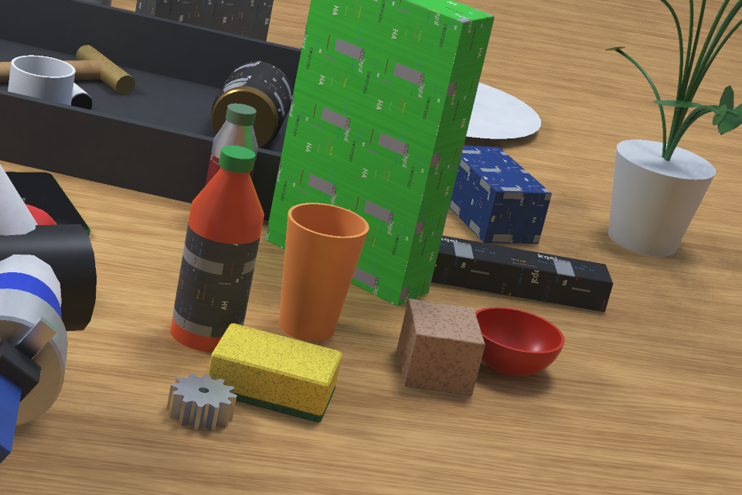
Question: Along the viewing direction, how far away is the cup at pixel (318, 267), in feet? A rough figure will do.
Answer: 5 feet.

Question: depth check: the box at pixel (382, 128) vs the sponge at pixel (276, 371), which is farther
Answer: The box.

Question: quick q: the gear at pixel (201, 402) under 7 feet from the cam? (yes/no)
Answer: Yes.

